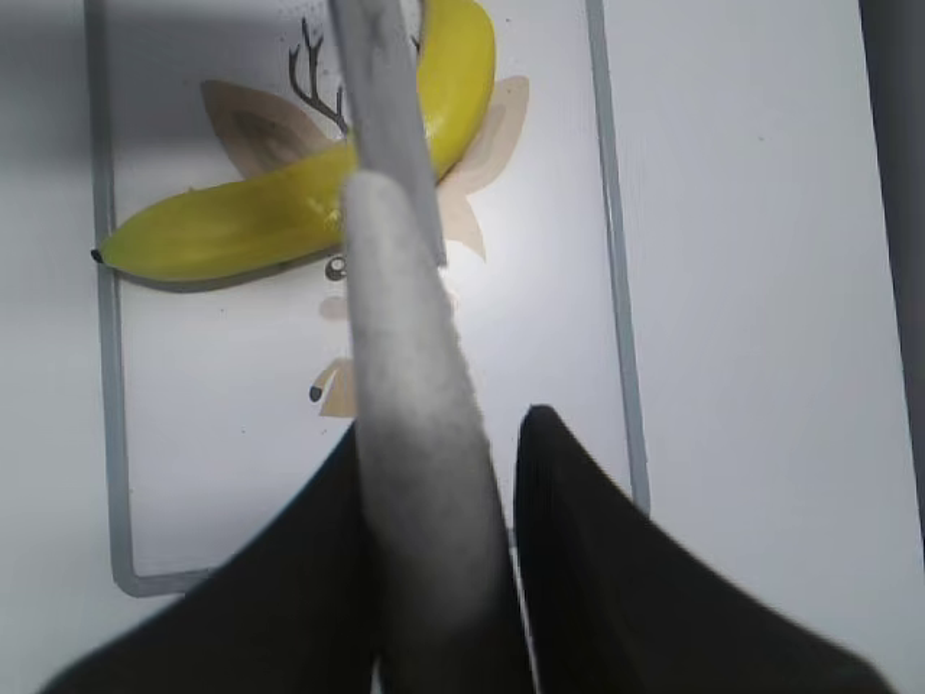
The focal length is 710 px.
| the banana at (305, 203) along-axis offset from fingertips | 0.166 m. |
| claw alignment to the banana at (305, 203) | Left by 0.055 m, then up by 0.002 m. |
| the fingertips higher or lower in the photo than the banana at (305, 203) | Lower. |
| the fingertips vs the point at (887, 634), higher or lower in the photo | Higher. |
